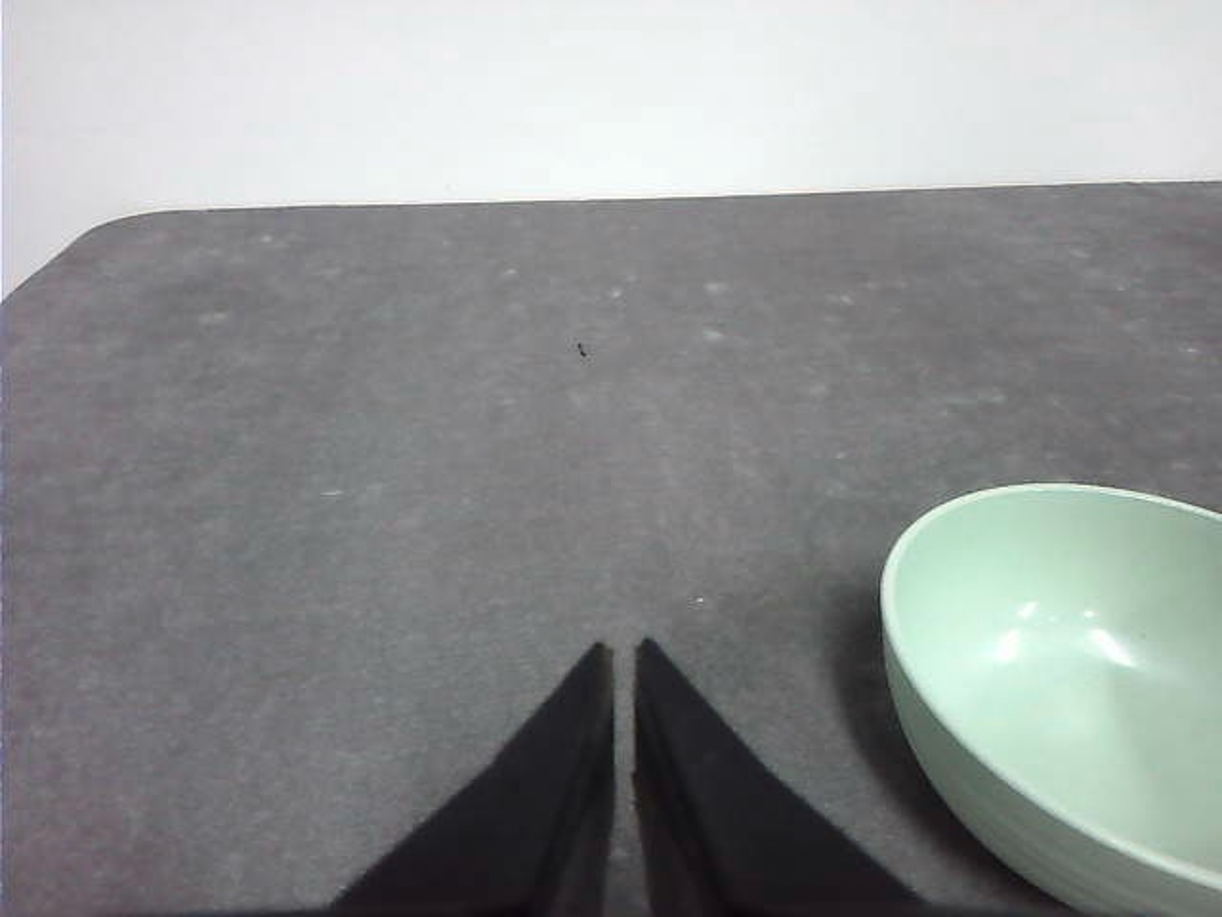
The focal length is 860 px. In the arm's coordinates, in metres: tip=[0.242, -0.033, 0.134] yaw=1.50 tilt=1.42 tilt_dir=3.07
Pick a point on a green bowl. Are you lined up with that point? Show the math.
Green bowl: at (1070, 671)
Where the gripper would land, going straight down: below the image
Offset right in the image ≈ 0.140 m
Offset up in the image ≈ 0.117 m
Image right, in the arm's axes = (cos(yaw), sin(yaw)) = (cos(1.50), sin(1.50)) = (0.071, 0.997)
Image up, in the arm's axes = (-sin(yaw), cos(yaw)) = (-0.997, 0.071)
Move = offset right × image right + offset up × image up = 0.140 × (0.071, 0.997) + 0.117 × (-0.997, 0.071) = (-0.107, 0.148) m
Target = tip + move = (0.242, -0.033) + (-0.107, 0.148) = (0.135, 0.115) m
Distance to move = √((-0.107)² + 0.148²) = 0.183 m
Lined up (within 0.02 m)? 0.183 ≥ 0.02, so no
